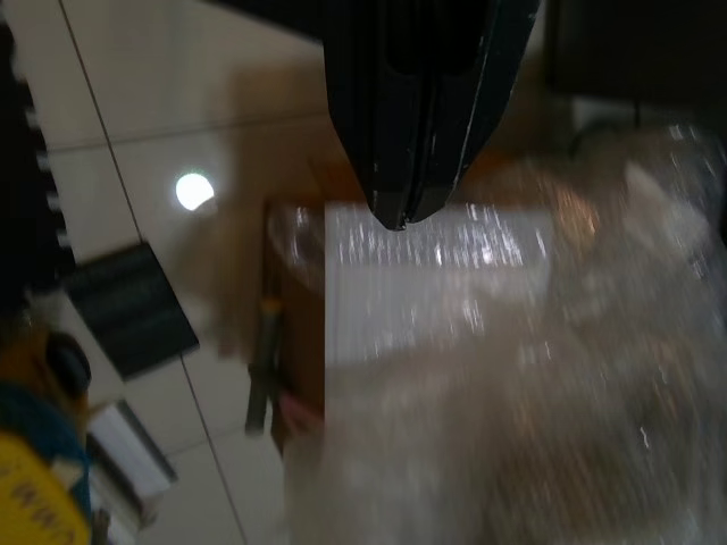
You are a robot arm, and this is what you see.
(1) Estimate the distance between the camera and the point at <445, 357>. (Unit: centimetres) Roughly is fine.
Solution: around 41 cm
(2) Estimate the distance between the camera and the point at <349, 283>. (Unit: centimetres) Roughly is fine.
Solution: around 39 cm
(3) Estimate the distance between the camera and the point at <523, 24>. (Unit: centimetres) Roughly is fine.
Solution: around 6 cm
